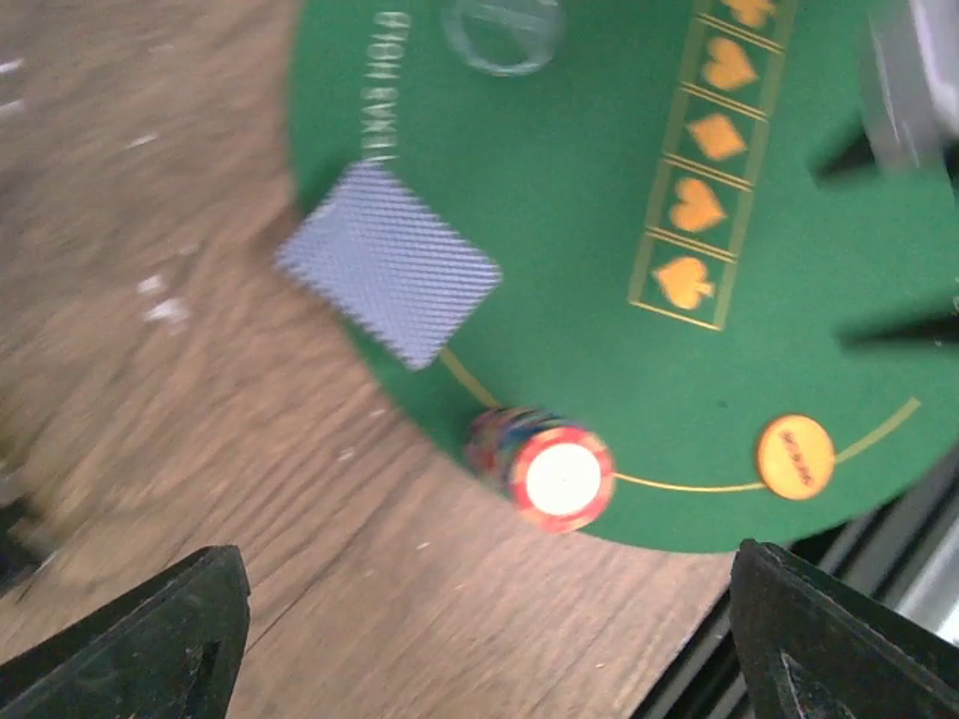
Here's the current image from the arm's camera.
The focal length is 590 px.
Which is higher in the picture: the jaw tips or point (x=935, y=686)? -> In the picture, the jaw tips appear higher than point (x=935, y=686).
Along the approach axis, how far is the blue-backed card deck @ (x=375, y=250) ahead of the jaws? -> About 8.0 inches.
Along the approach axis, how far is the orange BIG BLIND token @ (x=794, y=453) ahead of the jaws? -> About 8.6 inches.
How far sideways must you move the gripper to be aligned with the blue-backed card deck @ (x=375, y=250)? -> Around 2.1 inches left.
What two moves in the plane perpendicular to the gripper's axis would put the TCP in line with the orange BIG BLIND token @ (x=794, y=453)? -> Go 7.2 inches right and 4.8 inches down.
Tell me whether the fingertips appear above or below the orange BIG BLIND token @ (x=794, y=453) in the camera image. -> In the camera image, the fingertips are below the orange BIG BLIND token @ (x=794, y=453).
